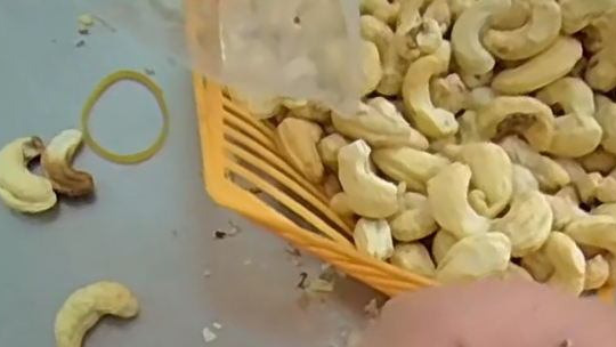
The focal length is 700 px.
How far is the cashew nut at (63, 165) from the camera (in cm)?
23.6
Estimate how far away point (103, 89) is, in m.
0.241
